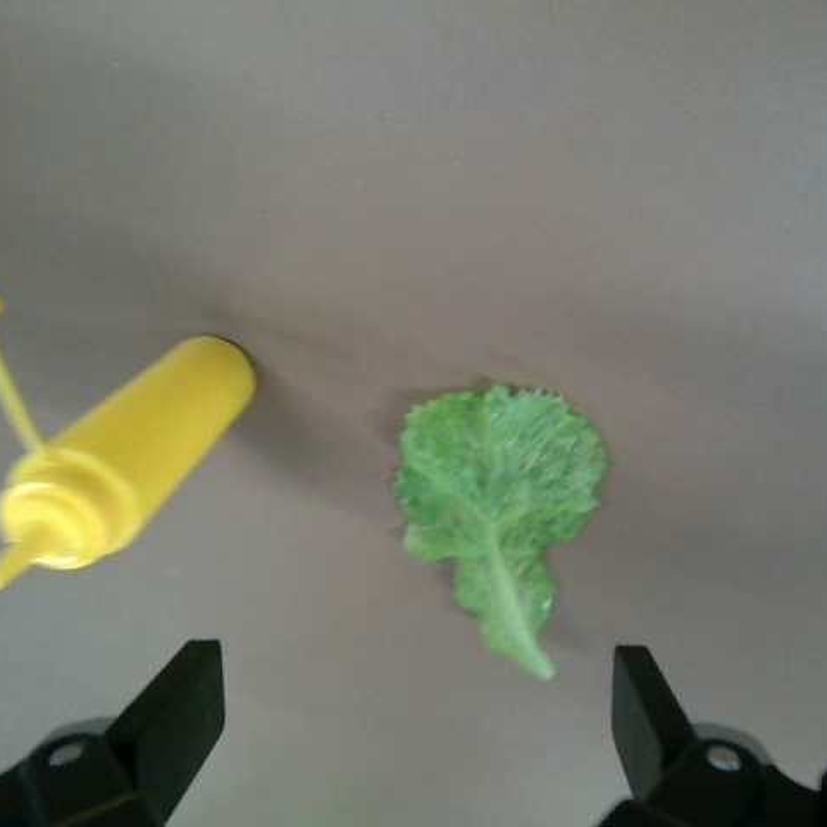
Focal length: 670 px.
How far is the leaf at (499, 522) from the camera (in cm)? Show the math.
True span ≈ 10.2 cm
Edges: (396, 495), (566, 540)
Span in the image = √((566 - 396)² + (540 - 495)²) = 176 px
Depth = focal length × true span / span in the image = 670 × 10.2 / 176 = 38.8 cm
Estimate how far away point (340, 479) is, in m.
0.392
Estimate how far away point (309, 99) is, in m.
0.309
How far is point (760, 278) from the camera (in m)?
0.324
